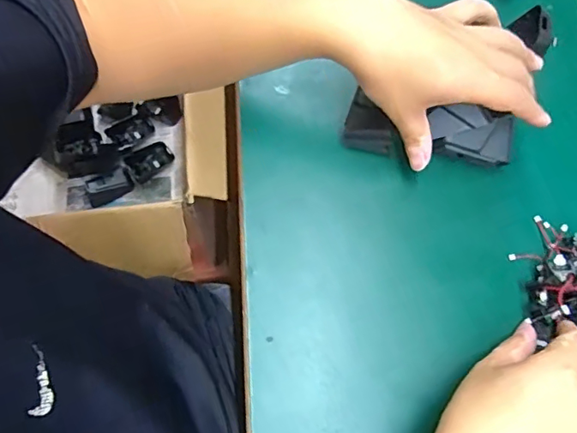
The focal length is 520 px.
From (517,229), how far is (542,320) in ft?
0.251

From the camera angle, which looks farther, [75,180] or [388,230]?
[75,180]

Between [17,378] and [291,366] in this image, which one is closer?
[17,378]

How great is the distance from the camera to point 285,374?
399 millimetres

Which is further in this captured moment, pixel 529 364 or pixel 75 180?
pixel 75 180

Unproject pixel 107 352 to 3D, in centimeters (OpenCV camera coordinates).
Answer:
(-11.9, 9.0, 34.9)

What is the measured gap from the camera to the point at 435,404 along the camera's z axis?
1.253 ft

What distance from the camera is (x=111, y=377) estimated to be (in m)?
0.348

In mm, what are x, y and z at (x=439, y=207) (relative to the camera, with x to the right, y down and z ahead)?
(130, -8, 442)

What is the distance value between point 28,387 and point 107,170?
527 mm

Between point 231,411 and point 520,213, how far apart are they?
0.308 m

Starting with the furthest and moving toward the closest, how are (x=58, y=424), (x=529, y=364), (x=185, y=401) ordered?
(x=185, y=401) > (x=529, y=364) > (x=58, y=424)

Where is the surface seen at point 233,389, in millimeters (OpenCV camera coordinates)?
(-50, 158, 485)

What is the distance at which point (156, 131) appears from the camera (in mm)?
798

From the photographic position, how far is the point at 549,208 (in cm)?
44.3

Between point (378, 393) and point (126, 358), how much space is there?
18.4 centimetres

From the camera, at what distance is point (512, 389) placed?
1.092 ft

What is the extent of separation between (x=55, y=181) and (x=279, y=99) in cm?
46.6

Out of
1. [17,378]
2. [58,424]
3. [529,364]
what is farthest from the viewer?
[529,364]

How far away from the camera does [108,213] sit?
55.7cm

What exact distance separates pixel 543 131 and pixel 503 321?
0.606 feet

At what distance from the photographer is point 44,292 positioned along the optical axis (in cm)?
30.3

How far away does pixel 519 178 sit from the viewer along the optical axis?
452mm
